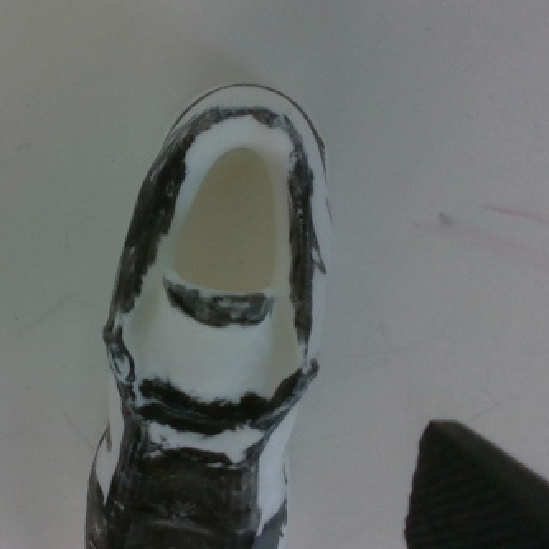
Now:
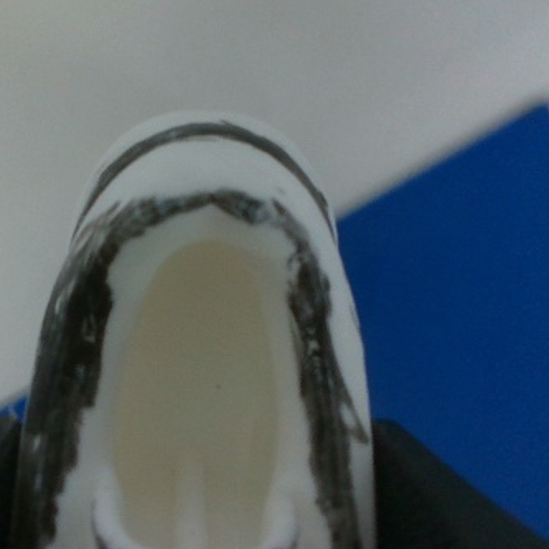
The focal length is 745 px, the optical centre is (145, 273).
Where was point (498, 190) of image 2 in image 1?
out of view
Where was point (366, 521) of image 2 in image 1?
on the gripper
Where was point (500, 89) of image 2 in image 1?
out of view
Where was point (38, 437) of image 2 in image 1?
on the gripper
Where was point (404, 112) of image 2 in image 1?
out of view
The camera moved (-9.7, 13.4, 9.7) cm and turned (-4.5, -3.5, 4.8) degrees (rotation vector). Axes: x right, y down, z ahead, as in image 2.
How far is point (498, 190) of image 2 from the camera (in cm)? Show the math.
Same point in image 1: out of view, so can't triangulate
Estimated depth ~ 16.2 cm
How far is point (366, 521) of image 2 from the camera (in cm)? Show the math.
Same point in image 1: it moves with the camera, so can't triangulate
Estimated depth ~ 10.4 cm
